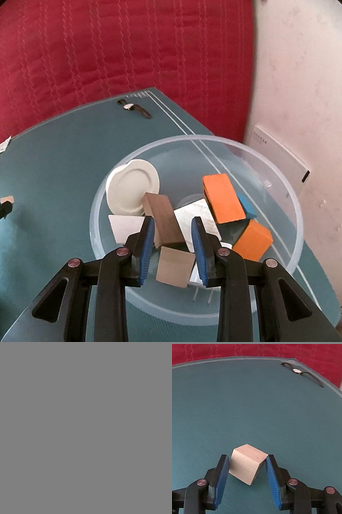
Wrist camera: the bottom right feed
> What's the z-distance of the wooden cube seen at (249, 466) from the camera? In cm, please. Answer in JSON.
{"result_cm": 12}
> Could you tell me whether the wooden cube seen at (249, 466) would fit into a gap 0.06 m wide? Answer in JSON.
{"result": true}
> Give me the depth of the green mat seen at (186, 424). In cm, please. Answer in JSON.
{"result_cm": 19}
